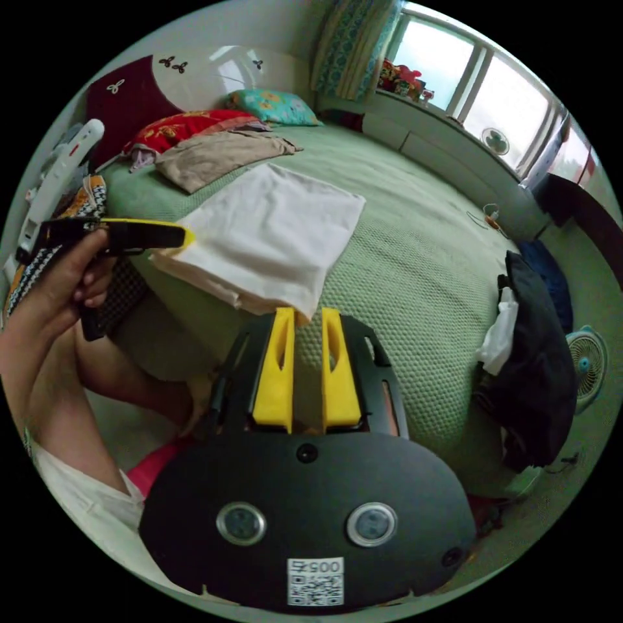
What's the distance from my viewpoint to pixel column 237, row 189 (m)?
0.304 m
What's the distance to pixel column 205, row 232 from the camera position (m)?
0.250 m
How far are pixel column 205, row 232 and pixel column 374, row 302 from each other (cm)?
29.2 cm
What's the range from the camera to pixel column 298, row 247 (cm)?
26.2 cm
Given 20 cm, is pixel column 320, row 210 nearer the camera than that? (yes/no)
No
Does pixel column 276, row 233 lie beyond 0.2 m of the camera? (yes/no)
Yes
